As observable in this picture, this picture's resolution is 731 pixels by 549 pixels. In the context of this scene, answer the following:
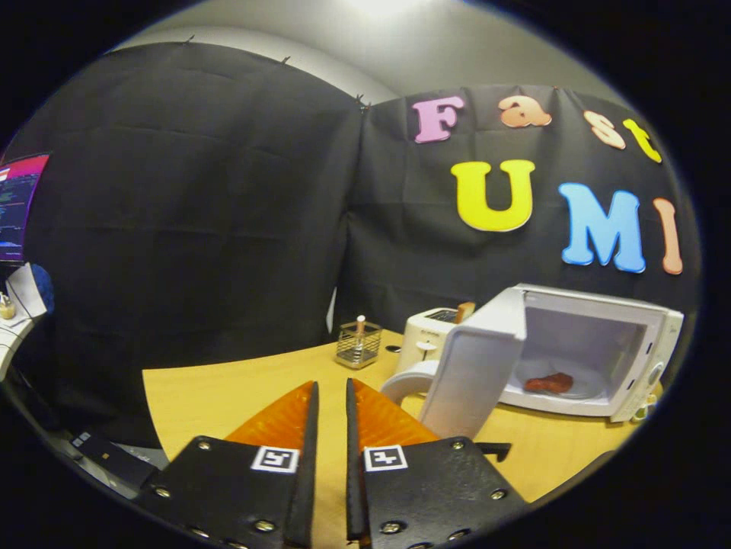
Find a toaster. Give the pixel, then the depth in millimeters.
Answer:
(431, 336), 371 millimeters

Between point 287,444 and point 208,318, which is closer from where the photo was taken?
point 287,444

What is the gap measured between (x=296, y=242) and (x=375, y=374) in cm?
63.1

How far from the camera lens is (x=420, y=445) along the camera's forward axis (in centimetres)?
6.8

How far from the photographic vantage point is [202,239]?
656 millimetres

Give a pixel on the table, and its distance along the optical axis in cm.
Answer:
(208, 396), 28.4 cm

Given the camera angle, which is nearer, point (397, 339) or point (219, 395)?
point (219, 395)

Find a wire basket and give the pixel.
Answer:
(359,345)

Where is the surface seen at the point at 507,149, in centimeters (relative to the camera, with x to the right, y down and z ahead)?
(54.5, -53.3, 70.4)

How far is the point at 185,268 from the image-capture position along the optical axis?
2.048 ft

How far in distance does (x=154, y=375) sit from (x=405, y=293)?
31.95 inches

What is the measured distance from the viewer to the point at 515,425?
0.265 metres

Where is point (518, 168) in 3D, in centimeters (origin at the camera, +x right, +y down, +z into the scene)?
(54.9, -42.7, 68.0)

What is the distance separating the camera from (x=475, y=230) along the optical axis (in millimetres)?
775

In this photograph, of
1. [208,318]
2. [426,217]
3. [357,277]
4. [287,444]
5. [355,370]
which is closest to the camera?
[287,444]

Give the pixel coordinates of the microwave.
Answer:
[604, 342]

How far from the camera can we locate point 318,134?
918 mm

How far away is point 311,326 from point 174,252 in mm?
608

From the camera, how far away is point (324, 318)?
1.004 metres

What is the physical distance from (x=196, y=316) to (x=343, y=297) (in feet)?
1.933

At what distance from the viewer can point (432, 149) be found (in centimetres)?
89.8
